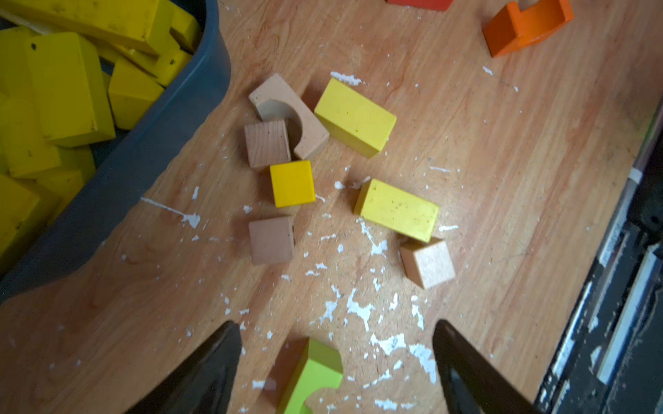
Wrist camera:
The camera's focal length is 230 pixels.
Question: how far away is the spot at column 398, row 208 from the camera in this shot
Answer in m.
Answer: Depth: 0.178 m.

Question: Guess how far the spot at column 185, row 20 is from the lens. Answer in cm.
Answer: Estimated at 16.4 cm.

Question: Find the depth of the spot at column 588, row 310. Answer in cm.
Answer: Its depth is about 22.9 cm.

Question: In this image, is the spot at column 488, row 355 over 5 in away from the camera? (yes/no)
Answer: yes

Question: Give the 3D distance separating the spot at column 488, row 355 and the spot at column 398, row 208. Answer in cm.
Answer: Best guess: 16.1 cm.

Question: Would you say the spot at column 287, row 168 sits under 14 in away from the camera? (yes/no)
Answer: yes

